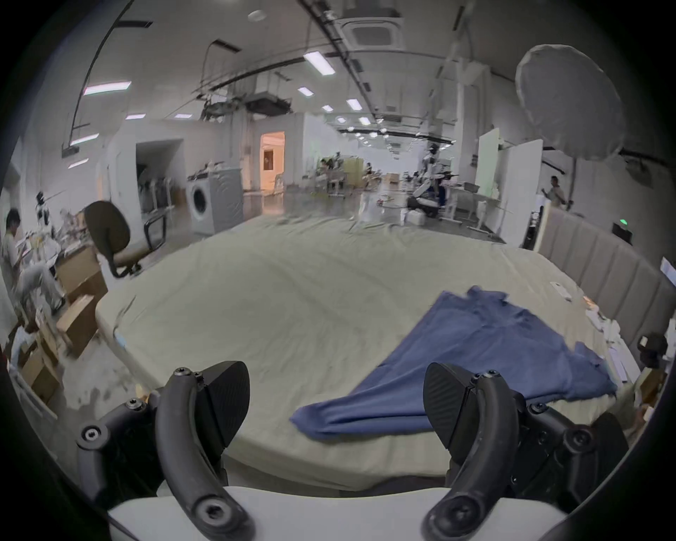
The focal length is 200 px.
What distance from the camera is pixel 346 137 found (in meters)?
6.395

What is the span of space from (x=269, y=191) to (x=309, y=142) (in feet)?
7.662

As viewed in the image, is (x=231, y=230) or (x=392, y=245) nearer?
(x=392, y=245)

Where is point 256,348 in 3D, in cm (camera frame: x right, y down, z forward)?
(-15.1, 14.2, 33.2)

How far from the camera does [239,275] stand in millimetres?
567

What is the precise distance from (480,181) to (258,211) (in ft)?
15.442

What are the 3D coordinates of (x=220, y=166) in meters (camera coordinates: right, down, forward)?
(-1.625, -1.457, 2.215)

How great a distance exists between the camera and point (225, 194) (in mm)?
2213

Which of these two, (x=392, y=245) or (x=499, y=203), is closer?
(x=392, y=245)

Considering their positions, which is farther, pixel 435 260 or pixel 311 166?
pixel 311 166

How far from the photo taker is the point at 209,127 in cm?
498.3

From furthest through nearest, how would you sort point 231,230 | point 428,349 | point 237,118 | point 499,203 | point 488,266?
point 237,118 > point 499,203 > point 231,230 > point 488,266 > point 428,349

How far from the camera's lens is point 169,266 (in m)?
0.593

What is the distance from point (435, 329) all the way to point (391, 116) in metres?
8.275

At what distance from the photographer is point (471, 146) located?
4162 mm

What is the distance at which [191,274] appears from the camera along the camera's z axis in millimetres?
556

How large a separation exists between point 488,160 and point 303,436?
4.793 m

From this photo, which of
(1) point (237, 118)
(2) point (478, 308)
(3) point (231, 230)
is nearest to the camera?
(2) point (478, 308)

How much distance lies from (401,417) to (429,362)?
0.393ft

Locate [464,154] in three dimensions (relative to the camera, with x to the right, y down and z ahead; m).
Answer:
(3.612, -3.349, 4.334)

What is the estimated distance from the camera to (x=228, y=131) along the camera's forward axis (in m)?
5.605

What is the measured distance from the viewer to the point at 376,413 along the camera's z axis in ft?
0.751

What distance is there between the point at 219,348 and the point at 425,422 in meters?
0.368
